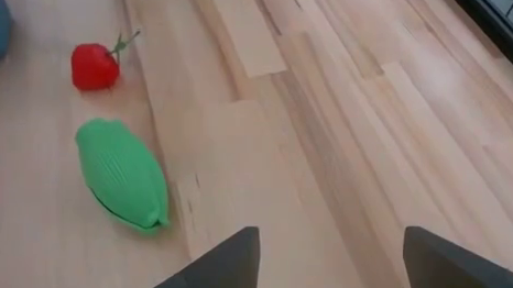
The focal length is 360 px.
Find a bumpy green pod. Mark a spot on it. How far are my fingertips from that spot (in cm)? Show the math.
Where the fingertips would meet: pixel (336, 238), depth ≈ 10.9 cm
Bumpy green pod: pixel (123, 175), depth ≈ 23.8 cm
Ahead = object depth - fingertip depth = 23.8 - 10.9 = 12.9 cm
Right of the fingertips ≈ -12.9 cm
Down from the fingertips ≈ -2.0 cm
Distance = √(ahead² + right² + down²) = √(12.9² + (-12.9)² + (-2.0)²) = 18.4 cm
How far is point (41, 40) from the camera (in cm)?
34.3
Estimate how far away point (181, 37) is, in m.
0.364
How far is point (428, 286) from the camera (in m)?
0.090
